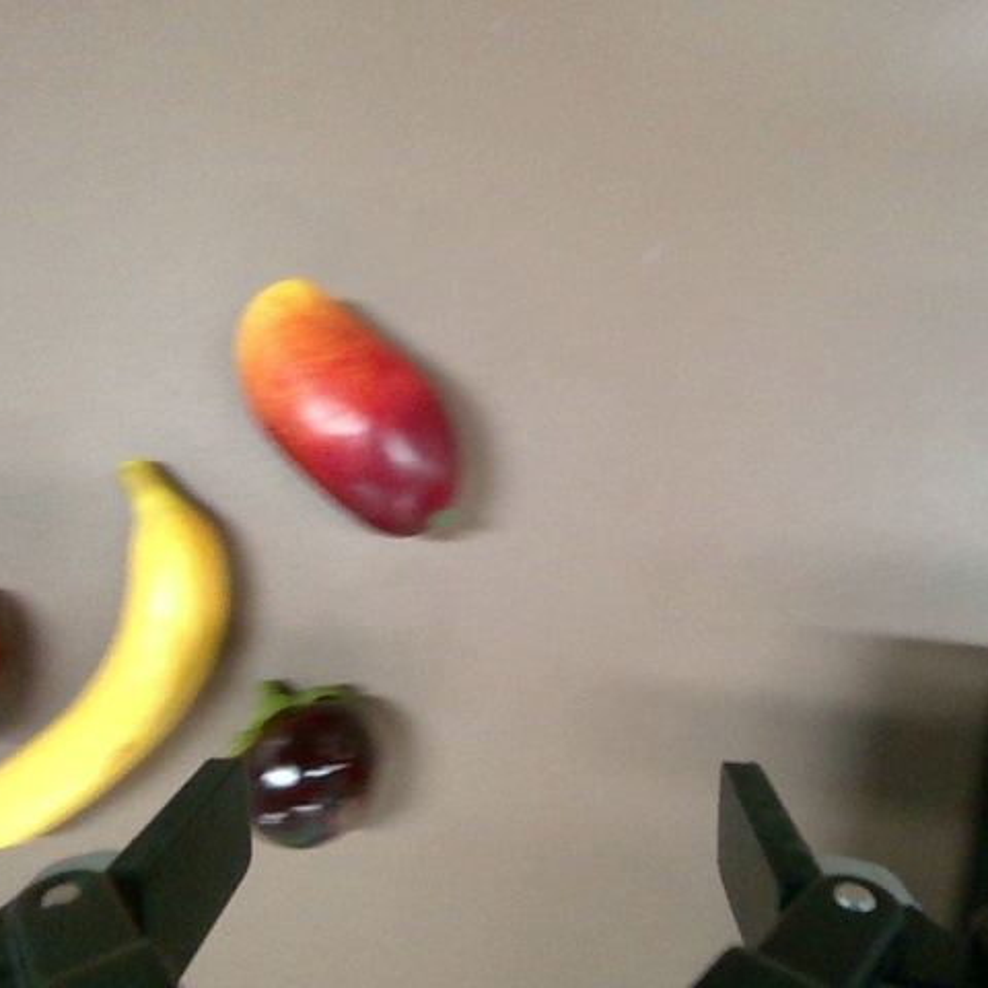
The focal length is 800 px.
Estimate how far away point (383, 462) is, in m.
0.31
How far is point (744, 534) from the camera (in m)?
0.35
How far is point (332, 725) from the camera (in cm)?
32.7
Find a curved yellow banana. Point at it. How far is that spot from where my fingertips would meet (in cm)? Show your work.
Where the fingertips would meet: at (483, 804), depth ≈ 16.4 cm
Curved yellow banana: at (153, 669), depth ≈ 33.8 cm
Ahead = object depth − fingertip depth = 33.8 − 16.4 = 17.4 cm
Right of the fingertips ≈ -15.2 cm
Down from the fingertips ≈ 0.9 cm
Straight-line distance = √(ahead² + right² + down²) = √(17.4² + (-15.2)² + 0.9²) = 23.1 cm
